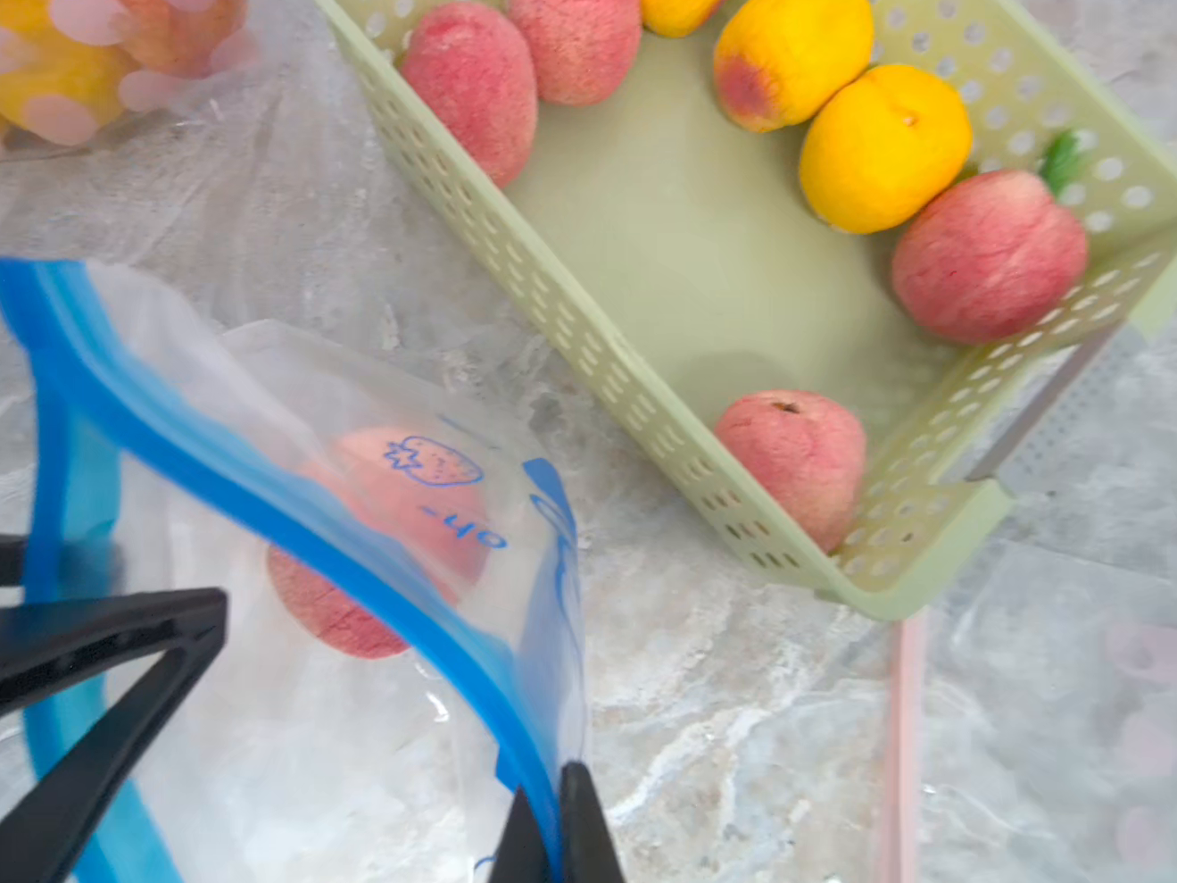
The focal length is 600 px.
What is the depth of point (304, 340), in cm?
27.6
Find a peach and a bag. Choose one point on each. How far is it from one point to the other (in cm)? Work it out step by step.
Peach: pixel (989, 259), depth ≈ 25.4 cm
Bag: pixel (317, 761), depth ≈ 24.3 cm
Gap in the image plane ≈ 34.0 cm
Depth gap = 25.4 - 24.3 = 1.1 cm
Total distance = sqrt(gap in the image plane^2 + depth gap^2) = sqrt(34.0^2 + 1.1^2) = 34.0 cm
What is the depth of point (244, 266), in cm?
28.1
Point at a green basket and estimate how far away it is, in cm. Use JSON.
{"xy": [662, 251], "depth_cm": 30.3}
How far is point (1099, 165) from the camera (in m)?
0.247
